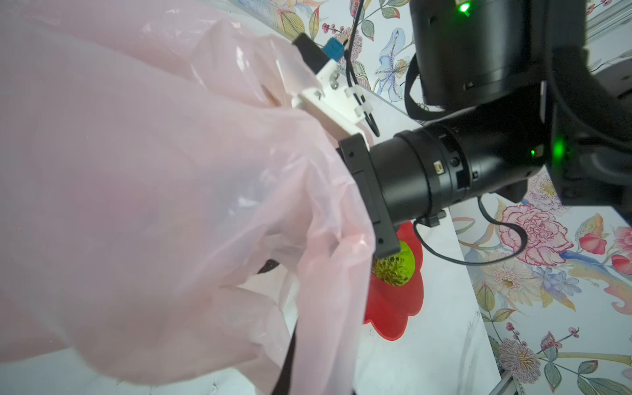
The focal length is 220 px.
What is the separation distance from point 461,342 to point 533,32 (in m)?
0.59

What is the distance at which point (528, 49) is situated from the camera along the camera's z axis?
10.5cm

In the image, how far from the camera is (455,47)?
4.33 inches

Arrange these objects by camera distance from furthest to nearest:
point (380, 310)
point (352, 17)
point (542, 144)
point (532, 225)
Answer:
point (532, 225) > point (352, 17) > point (380, 310) > point (542, 144)

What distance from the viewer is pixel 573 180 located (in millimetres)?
105

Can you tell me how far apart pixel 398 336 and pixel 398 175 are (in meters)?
0.27

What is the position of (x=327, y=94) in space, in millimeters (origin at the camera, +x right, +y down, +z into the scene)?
(9, -60, 145)

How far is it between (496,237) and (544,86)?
70.1 centimetres

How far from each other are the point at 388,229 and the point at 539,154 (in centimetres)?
9.5

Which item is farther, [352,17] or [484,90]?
[352,17]

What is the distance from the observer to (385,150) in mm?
135

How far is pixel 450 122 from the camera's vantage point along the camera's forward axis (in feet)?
0.44

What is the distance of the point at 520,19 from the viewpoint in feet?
0.33

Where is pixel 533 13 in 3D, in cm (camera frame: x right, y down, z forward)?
(9.8, -7.5, 9.9)

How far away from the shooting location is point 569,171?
0.11 metres

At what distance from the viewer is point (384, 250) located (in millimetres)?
122

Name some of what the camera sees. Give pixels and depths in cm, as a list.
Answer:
- green round fruit [397, 270]: 33.9 cm
- red flower-shaped plate [399, 307]: 34.0 cm

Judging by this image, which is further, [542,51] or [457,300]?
[457,300]
